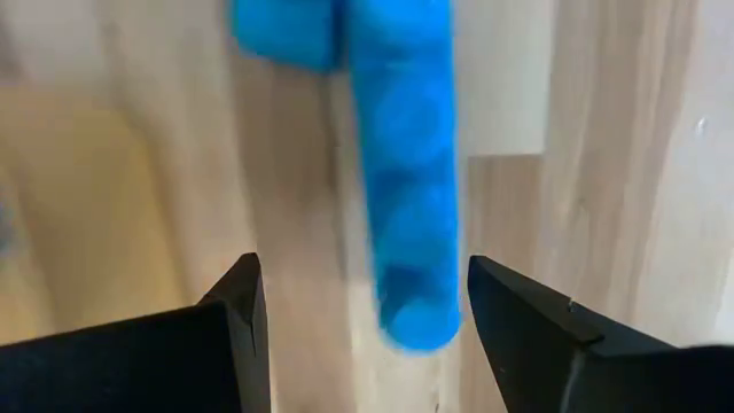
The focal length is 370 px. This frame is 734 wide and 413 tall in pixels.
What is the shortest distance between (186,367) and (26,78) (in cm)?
18.2

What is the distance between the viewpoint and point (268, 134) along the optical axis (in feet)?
0.536

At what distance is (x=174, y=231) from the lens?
6.95 inches

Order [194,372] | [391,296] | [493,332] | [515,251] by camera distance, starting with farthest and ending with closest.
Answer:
1. [515,251]
2. [391,296]
3. [493,332]
4. [194,372]

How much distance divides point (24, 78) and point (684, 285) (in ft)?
1.025

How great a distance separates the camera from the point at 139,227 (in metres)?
0.173

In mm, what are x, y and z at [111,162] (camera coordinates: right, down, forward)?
(-116, -20, 163)

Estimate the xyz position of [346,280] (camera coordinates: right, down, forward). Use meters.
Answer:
(-0.013, 0.036, 0.182)

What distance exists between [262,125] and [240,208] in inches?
1.57

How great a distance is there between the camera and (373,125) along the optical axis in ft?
0.357

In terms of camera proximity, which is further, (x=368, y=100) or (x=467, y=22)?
(x=467, y=22)

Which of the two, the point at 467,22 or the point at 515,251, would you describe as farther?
the point at 515,251

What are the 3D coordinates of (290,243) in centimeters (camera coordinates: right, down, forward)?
(-4.0, 1.7, 17.7)

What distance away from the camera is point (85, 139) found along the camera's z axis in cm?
16.2

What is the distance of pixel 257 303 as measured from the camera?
0.265 feet

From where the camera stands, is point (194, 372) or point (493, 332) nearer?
point (194, 372)

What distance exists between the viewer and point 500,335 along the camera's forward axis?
8.5cm

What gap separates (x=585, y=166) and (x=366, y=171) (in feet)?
0.344

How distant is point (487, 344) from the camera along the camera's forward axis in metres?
0.092

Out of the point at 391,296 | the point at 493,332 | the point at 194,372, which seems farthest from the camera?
the point at 391,296

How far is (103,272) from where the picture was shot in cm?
18.1

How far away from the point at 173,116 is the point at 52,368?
0.141 m

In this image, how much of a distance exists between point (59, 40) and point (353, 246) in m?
0.153
